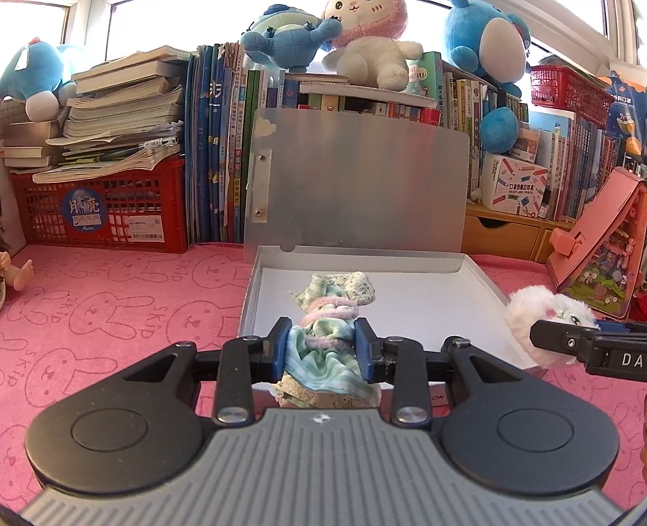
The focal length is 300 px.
Of the spot at column 222, row 411 and the spot at column 487, row 194, nearest the camera position is the spot at column 222, row 411.
From the lens, the spot at column 300, row 135 is about 38 centimetres away.
Relative to the camera, the spot at column 293, row 213 sits at a depth of 40 centimetres.
The front-to-back separation from the spot at column 365, row 244 back to the spot at column 578, row 216 is 8 centimetres.
In camera coordinates, the spot at column 360, row 240 has a depth of 42 centimetres.
The distance separating the spot at column 222, row 411 and the spot at column 487, row 194 is roughly 53 centimetres.
In the real scene, the spot at column 365, row 244 and the spot at column 578, row 216 are separated by 53 centimetres, point to point.
